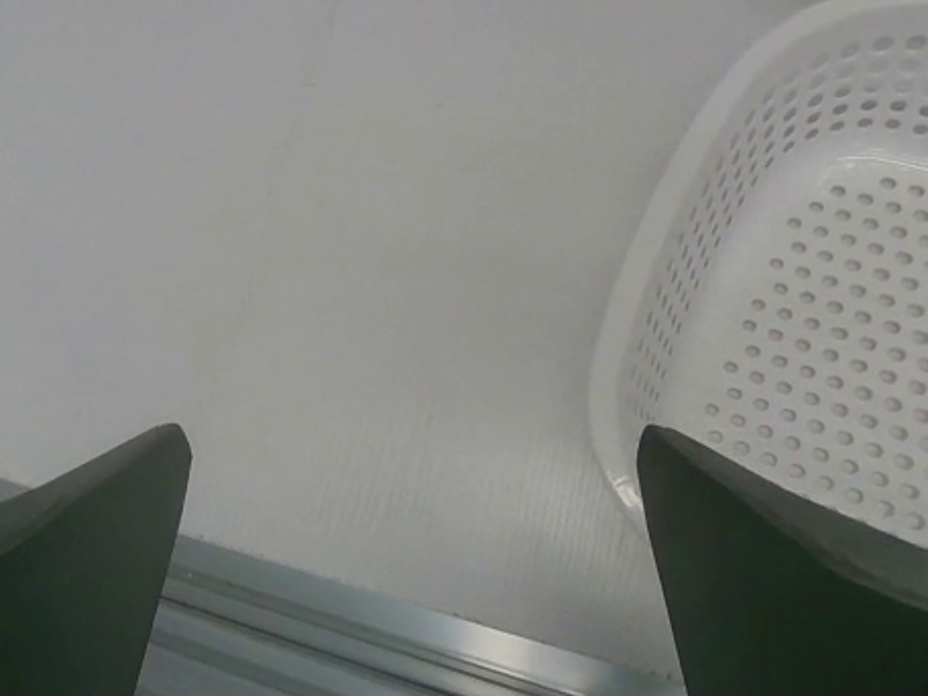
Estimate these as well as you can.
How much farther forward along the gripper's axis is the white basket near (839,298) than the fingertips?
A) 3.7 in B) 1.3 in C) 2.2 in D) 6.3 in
D)

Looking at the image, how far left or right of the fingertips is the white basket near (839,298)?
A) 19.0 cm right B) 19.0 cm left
A)

